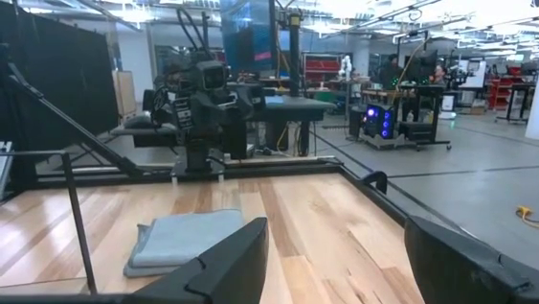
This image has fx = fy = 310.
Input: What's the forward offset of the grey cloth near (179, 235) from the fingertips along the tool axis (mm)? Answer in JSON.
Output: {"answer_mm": 309}
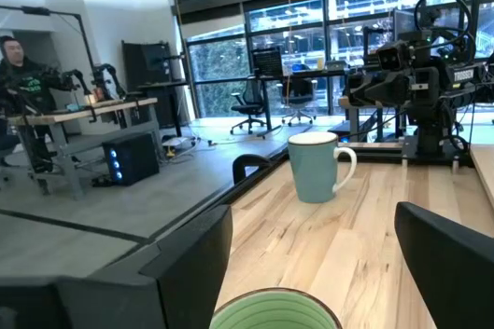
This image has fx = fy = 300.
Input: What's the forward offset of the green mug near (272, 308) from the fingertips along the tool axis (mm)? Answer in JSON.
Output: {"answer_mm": 62}
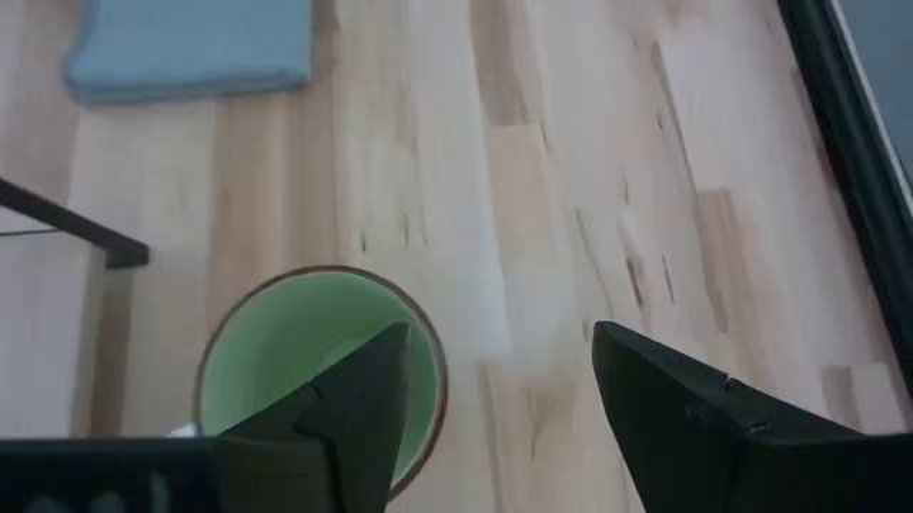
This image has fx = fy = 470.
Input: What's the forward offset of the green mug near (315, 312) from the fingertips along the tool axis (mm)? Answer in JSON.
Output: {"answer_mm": 77}
